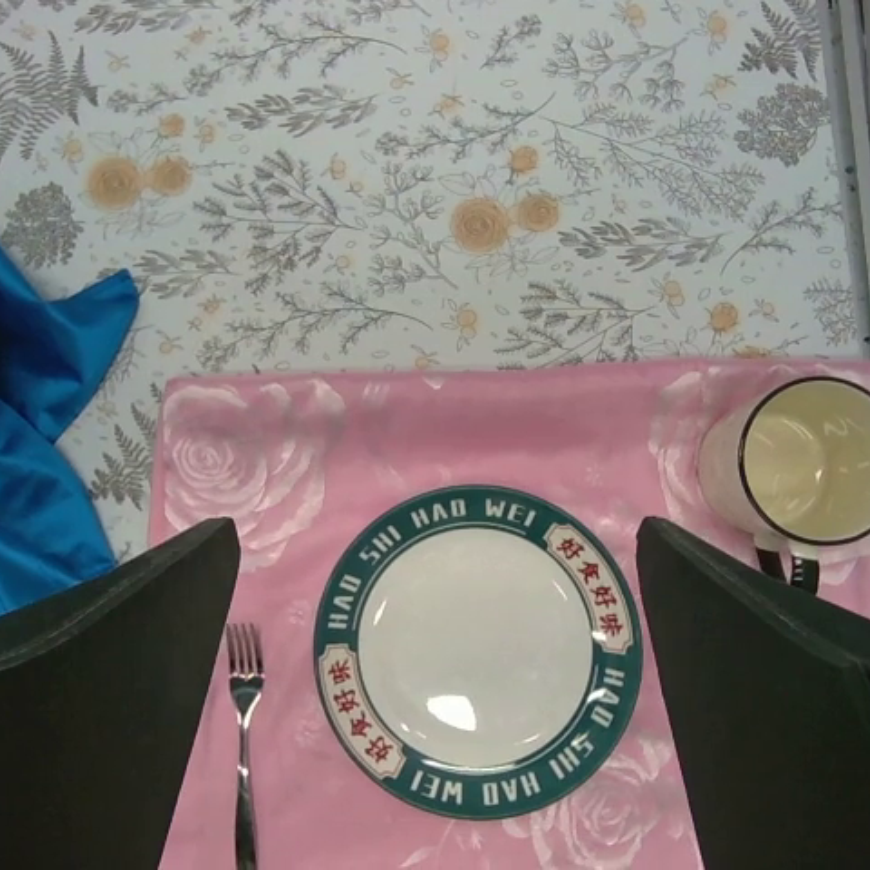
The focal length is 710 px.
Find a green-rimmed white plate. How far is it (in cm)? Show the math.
Location: (479, 635)
Edge pixels: (477, 486), (477, 818)
Size in pixels = 818 - 486 = 332 px
True size ≈ 20.0 cm
Depth = focal length · true size / size in pixels = 710 · 20.0 / 332 = 42.8 cm
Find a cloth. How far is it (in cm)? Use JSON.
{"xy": [298, 457], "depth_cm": 46.5}
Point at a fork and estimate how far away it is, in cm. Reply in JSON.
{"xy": [245, 647], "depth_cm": 45.9}
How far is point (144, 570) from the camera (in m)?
0.11
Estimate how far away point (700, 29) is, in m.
0.49
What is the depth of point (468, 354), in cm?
47.8
